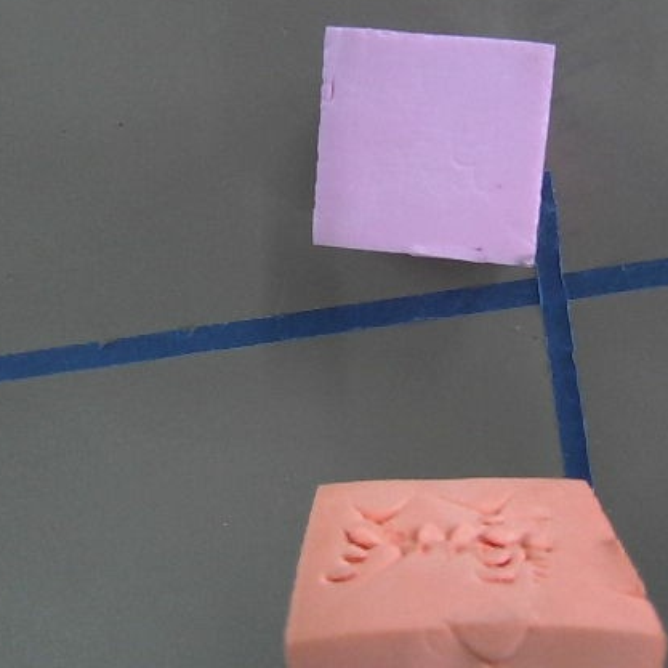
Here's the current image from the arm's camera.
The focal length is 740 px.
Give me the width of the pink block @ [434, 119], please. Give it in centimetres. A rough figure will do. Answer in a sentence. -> A gripper closing on the pink block @ [434, 119] needs an opening of about 6 cm.
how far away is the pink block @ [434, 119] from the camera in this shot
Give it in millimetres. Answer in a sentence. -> The pink block @ [434, 119] appears at a camera distance of 199 mm.
